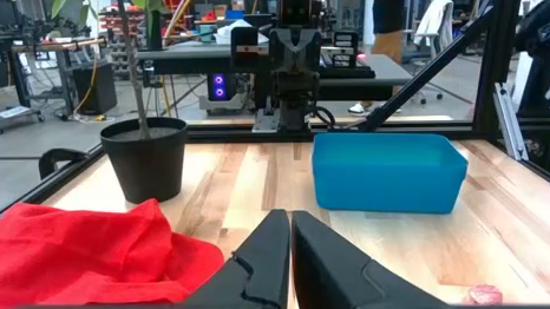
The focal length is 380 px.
### how far is the hand from the red cloth at pixel (56, 256) at the finger tips
(Unit: centimeters) Digits only.
30.3

